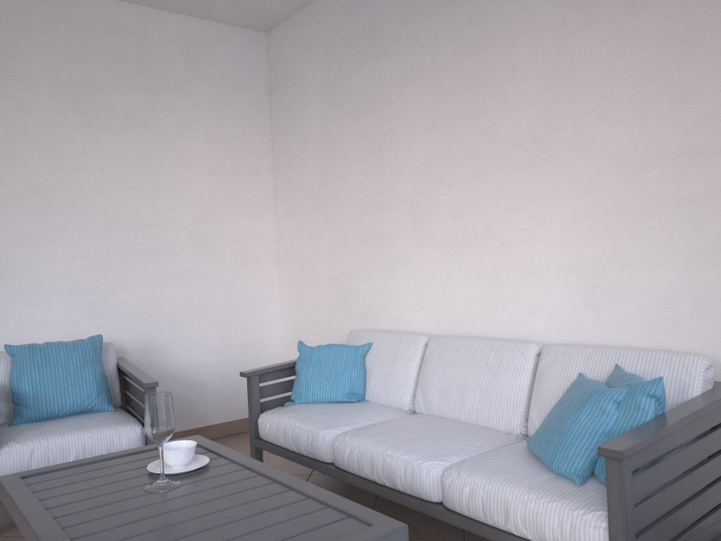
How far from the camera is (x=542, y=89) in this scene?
2.76m

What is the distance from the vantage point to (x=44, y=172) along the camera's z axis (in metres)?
3.69

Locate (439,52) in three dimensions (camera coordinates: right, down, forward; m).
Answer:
(0.41, -1.13, 3.25)

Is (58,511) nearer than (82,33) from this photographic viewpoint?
Yes

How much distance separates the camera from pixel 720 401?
1995mm

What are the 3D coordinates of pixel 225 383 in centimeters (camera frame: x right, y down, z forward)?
(-94, 79, 435)

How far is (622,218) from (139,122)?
3009mm

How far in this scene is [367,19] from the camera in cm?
370

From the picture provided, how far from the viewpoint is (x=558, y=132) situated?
8.89 feet

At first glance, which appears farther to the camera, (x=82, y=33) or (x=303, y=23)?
(x=303, y=23)

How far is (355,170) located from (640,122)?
181cm

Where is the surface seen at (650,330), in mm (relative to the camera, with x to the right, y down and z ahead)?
(1123, 233, 2420)

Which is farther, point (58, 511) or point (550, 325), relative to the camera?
point (550, 325)

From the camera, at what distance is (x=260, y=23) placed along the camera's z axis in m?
4.46

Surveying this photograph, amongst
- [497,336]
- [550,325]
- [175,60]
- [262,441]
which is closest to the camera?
[550,325]

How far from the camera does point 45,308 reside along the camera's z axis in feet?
12.0

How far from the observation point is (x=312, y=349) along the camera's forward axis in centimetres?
341

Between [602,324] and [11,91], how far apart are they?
341 cm

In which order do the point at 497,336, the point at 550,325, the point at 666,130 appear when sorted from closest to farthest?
the point at 666,130, the point at 550,325, the point at 497,336

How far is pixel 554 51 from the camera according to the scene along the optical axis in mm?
2708

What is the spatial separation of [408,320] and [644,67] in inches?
68.7

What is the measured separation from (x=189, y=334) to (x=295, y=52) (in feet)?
6.78

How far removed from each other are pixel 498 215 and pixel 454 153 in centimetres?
43
